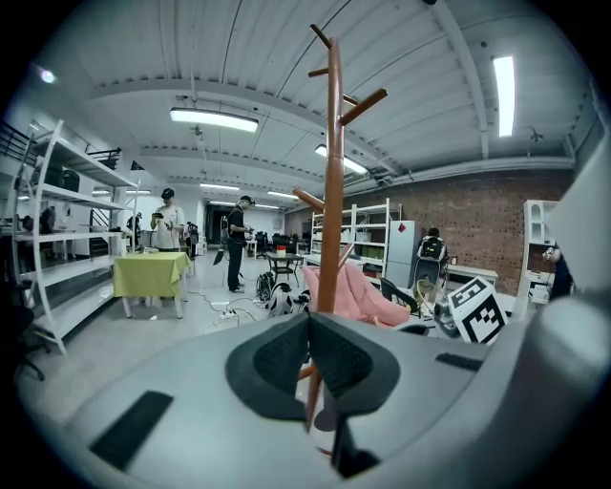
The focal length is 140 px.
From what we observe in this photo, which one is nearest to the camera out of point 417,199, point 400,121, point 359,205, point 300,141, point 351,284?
point 351,284

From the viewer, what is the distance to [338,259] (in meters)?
0.234

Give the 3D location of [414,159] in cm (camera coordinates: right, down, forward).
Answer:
(210.8, -161.2, 224.1)

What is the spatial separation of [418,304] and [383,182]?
2.843m

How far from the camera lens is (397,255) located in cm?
243.9

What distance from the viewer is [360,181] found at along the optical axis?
126.43 inches

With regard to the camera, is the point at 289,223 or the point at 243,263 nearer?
the point at 243,263

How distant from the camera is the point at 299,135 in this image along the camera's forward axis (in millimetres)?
2081

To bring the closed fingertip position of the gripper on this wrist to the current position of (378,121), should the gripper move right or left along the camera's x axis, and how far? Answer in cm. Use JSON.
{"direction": "right", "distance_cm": 98.7}

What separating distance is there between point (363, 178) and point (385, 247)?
5.383ft

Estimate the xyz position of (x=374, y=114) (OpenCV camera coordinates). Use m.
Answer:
(0.886, -1.699, 1.444)

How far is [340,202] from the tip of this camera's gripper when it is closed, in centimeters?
16.9

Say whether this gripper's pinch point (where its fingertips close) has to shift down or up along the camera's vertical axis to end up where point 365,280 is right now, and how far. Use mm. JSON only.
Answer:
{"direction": "down", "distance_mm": 298}

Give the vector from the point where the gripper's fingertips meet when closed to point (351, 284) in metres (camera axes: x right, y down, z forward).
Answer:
(0.379, 0.328, 1.112)

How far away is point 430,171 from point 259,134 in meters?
3.078

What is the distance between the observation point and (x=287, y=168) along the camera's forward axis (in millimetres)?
3305

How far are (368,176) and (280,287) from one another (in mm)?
2961

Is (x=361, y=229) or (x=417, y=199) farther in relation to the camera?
(x=361, y=229)

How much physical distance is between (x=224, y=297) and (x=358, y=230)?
10.363ft

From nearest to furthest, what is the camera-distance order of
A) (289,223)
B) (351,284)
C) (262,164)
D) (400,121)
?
1. (351,284)
2. (400,121)
3. (262,164)
4. (289,223)

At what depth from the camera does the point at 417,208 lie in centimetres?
255.3

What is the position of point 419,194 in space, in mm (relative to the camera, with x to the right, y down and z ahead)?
(2325, -982, 2493)

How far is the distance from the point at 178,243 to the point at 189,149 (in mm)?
2080

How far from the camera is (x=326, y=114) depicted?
1.591 metres

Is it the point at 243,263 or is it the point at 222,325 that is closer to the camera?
the point at 222,325

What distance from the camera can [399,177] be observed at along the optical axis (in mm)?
2556

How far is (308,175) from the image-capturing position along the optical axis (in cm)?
360.8
